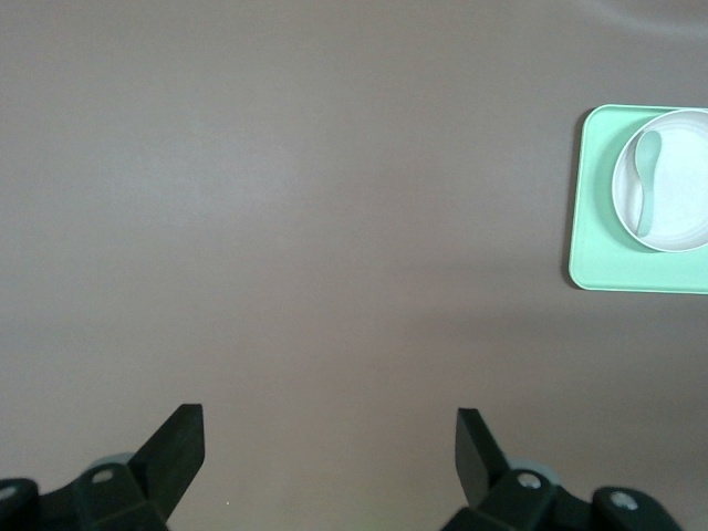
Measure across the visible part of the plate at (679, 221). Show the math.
Physical span: about 18.7 cm
Edges: (659, 116), (659, 250)
Span in pixels = 250 - 116 = 134 px
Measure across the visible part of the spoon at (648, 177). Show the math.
Physical span: about 14.3 cm
Edges: (648, 131), (648, 232)
Span in pixels = 232 - 131 = 101 px
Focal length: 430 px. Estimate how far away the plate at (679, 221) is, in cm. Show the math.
Depth = focal length * physical span / span in pixels = 430 * 18.7 / 134 = 60.0 cm
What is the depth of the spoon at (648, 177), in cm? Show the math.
Depth = focal length * physical span / span in pixels = 430 * 14.3 / 101 = 60.9 cm
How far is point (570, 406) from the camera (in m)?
0.667
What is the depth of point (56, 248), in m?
0.632
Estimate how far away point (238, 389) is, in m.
0.661
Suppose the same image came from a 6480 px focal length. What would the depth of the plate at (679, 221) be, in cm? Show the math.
Depth = focal length * physical span / span in pixels = 6480 * 18.7 / 134 = 904.3 cm
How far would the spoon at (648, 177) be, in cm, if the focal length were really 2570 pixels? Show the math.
Depth = focal length * physical span / span in pixels = 2570 * 14.3 / 101 = 363.9 cm
